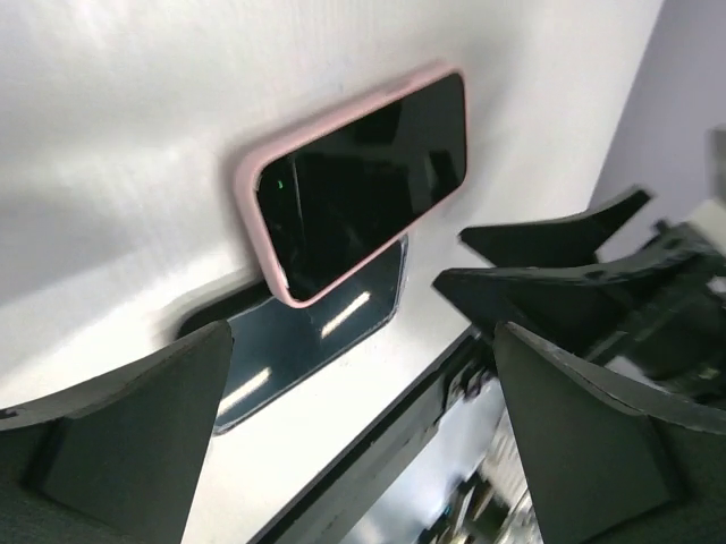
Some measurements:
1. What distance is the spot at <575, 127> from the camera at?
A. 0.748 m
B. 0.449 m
B. 0.449 m
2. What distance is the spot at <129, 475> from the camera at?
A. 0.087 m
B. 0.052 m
A. 0.087 m
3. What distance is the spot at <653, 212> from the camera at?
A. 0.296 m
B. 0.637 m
B. 0.637 m
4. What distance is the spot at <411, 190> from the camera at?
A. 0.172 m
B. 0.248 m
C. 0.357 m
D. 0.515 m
B. 0.248 m
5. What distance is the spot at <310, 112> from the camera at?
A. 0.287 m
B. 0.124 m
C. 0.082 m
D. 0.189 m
D. 0.189 m
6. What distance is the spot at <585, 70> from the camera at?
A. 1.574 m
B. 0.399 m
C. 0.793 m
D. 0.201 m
B. 0.399 m
